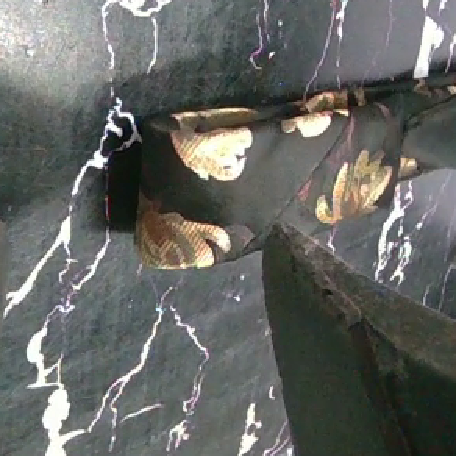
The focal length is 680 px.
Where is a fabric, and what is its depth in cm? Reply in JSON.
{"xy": [249, 167], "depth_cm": 16.0}
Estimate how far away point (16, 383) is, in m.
0.172
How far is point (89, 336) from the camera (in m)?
0.185
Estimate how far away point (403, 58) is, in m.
0.245
